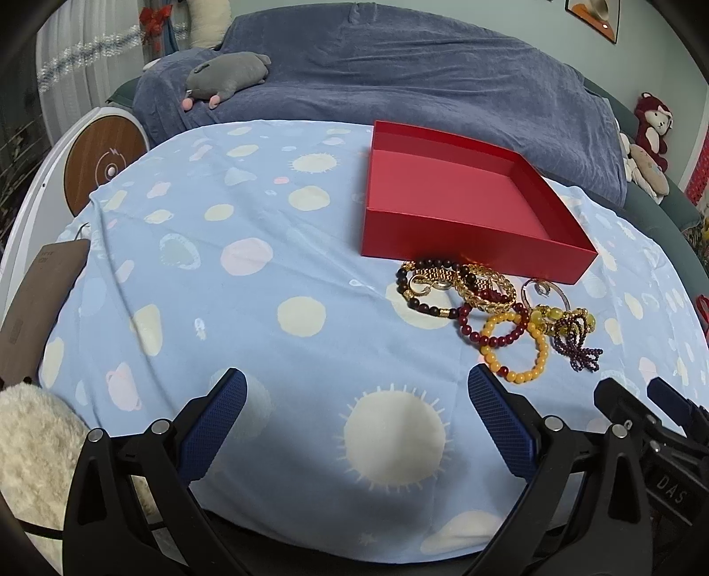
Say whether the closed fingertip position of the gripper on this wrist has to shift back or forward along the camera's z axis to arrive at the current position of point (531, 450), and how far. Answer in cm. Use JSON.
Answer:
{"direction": "back", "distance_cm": 7.5}

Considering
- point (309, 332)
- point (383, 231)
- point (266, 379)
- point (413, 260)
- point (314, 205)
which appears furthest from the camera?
point (314, 205)

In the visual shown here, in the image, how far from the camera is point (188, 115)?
0.772 metres

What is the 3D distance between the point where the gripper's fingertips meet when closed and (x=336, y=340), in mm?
50

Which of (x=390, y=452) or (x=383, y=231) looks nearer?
(x=390, y=452)

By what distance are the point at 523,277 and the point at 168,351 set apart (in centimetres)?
31.3

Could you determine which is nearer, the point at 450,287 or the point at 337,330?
the point at 337,330

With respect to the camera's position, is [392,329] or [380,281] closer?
[392,329]

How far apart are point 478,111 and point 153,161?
1.137m

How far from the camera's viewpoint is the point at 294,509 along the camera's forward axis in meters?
0.108

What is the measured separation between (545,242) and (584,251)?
56mm

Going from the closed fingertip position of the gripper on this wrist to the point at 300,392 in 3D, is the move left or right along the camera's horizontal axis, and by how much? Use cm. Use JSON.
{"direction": "left", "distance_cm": 3.3}

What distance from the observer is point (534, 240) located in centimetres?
19.5

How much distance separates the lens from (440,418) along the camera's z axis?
0.148 metres

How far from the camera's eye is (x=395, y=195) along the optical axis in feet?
0.970

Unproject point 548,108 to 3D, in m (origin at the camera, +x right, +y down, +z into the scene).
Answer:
(0.962, -0.890, 0.871)

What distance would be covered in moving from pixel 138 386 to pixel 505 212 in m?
0.416

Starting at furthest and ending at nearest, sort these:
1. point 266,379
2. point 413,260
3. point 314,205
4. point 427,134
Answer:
point 427,134 → point 314,205 → point 413,260 → point 266,379

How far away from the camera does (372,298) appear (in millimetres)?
203

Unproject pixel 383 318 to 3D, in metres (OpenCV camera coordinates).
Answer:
(0.020, 0.022, 0.193)

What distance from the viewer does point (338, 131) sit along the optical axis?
43.2 cm

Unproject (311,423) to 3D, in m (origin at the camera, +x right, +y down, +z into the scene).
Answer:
(-0.025, 0.078, 0.142)

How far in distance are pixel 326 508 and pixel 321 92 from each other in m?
1.141

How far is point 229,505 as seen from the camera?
4.07 inches

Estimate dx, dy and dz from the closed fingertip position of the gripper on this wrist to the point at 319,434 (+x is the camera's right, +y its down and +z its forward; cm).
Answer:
(-2.0, 4.8, 0.8)

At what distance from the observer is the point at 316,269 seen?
21.8 cm

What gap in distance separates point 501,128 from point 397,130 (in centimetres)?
75.6
